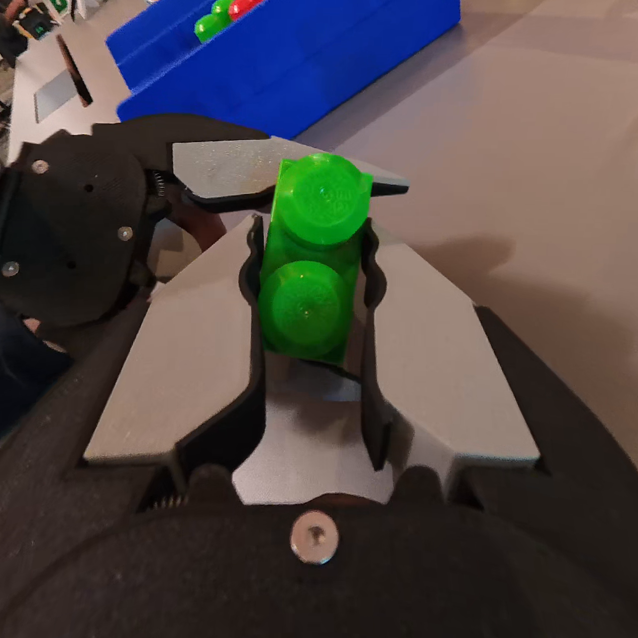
Which object, the spot at pixel (443, 439) or the spot at pixel (323, 408), has more distance to the camera? Answer in a sentence. -> Depth comparison of the spot at pixel (443, 439) and the spot at pixel (323, 408): the farther is the spot at pixel (323, 408).
depth from camera for the spot at pixel (192, 571)
Answer in cm. Answer in a sentence. -> The camera is separated from the spot at pixel (192, 571) by 5.1 centimetres.
please estimate depth for the spot at pixel (352, 253)
Answer in cm. Answer in a sentence. -> Looking through the camera, the spot at pixel (352, 253) is about 12.5 centimetres away.
So how far is the spot at pixel (323, 408) from the spot at pixel (530, 188)? Answer in cm. Answer in a sentence. -> A string stretched from the spot at pixel (323, 408) to the spot at pixel (530, 188) would measure 16.0 centimetres.
How far off is the spot at pixel (443, 439) from the spot at pixel (192, 571)? Answer in cm. Answer in a sentence. -> The actual distance between the spot at pixel (192, 571) and the spot at pixel (443, 439) is close to 4.0 centimetres.
What is the Euclidean distance between the spot at pixel (293, 49) and the spot at pixel (352, 253)? Answer in cm. Answer in a sentence. -> The distance separating the spot at pixel (293, 49) and the spot at pixel (352, 253) is roughly 22.6 centimetres.
Find the depth of the spot at pixel (530, 188). Answer in cm. Answer in a sentence. -> In this image, the depth of the spot at pixel (530, 188) is roughly 21.2 centimetres.
